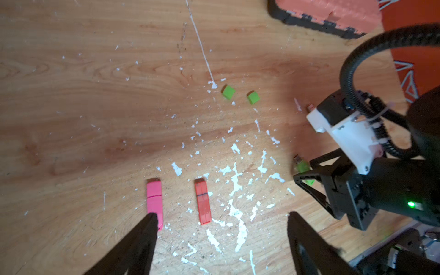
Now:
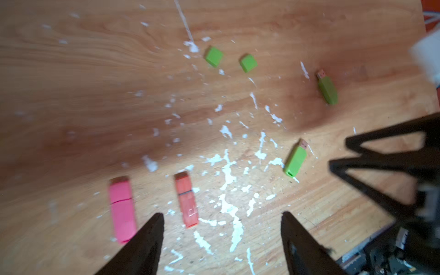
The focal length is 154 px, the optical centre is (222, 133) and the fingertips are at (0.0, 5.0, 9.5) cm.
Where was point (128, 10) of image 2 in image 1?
[171, 59]
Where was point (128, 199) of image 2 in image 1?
[159, 195]
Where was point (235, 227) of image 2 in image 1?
[240, 229]
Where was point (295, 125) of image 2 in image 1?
[290, 147]
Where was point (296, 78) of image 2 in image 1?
[291, 110]
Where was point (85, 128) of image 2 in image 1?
[134, 139]
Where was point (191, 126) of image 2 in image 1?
[209, 142]
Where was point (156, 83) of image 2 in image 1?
[186, 110]
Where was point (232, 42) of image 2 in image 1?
[241, 82]
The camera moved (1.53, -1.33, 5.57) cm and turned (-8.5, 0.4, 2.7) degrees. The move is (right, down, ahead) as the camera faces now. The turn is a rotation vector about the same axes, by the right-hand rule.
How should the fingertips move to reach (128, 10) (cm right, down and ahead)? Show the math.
In image 1: (171, 59)
Lens distortion: small
Corrected for the turn = (171, 59) rotated by (8.5, -0.4, -2.7) degrees = (161, 31)
Shift in x = 161 - 128 = 33 px
Pixels from centre = 161 - 222 = -61 px
Depth = (focal length * move right - pixels from centre * move ahead) / shift = (154 * 1.53 - (-61) * 5.57) / 33 = (235.62 - (-339.77)) / 33 = 575.39 / 33 = 17.4 cm
Right of the camera ≈ -10.6 cm
Down from the camera ≈ -13.0 cm
Offset = (right, down, depth) - fingertips = (-10.6, -13.0, 17.4) - (0.0, 5.0, 9.5) = (-10.6, -18.0, 7.9) cm
Between the fingers? no
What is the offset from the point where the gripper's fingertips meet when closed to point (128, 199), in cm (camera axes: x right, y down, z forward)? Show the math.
In image 1: (159, 195)
Lens distortion: small
Corrected for the turn = (159, 195) rotated by (8.5, -0.4, -2.7) degrees = (163, 173)
Shift in x = 163 - 128 = 35 px
Pixels from centre = 163 - 222 = -59 px
Depth = (focal length * move right - pixels from centre * move ahead) / shift = (154 * 1.53 - (-59) * 5.57) / 35 = (235.62 - (-328.63)) / 35 = 564.25 / 35 = 16.1 cm
Right of the camera ≈ -9.9 cm
Down from the camera ≈ 6.5 cm
Offset = (right, down, depth) - fingertips = (-9.9, 6.5, 16.1) - (0.0, 5.0, 9.5) = (-9.9, 1.5, 6.6) cm
Between the fingers? no
